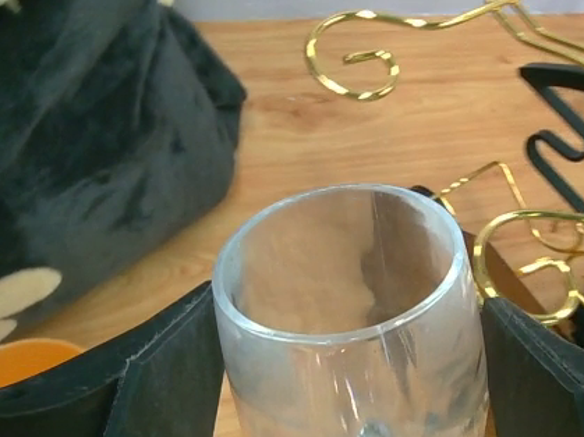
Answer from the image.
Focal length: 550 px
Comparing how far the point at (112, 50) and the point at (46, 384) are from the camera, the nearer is the point at (46, 384).
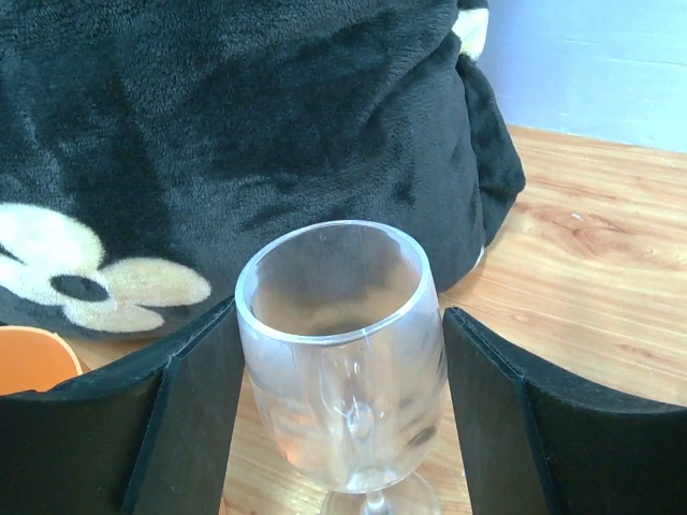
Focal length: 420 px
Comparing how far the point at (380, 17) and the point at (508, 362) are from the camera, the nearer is the point at (508, 362).
